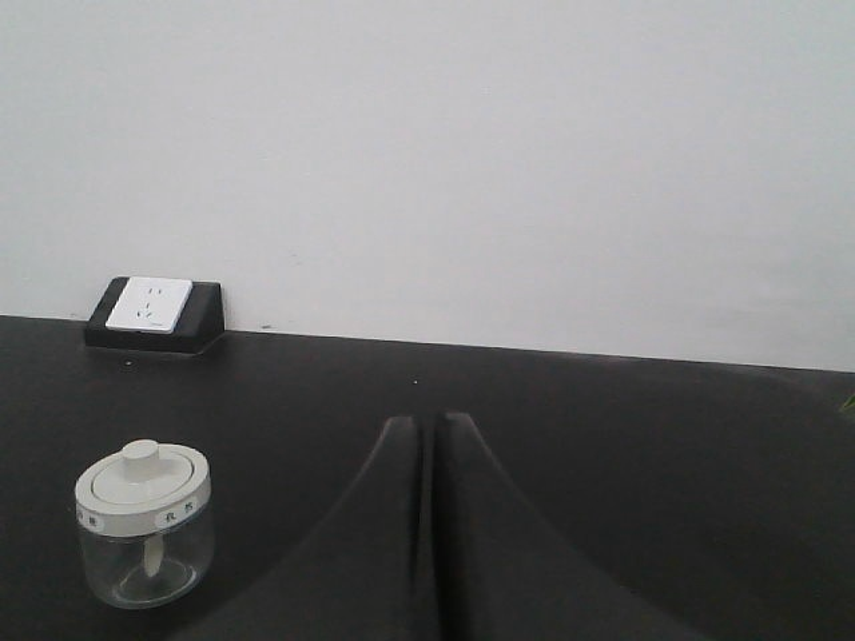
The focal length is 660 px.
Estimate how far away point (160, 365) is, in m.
0.788
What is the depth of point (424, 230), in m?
0.844
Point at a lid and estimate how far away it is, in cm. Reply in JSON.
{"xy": [150, 486], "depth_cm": 41.4}
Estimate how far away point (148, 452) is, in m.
0.421
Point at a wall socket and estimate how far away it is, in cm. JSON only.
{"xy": [150, 303], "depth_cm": 85.3}
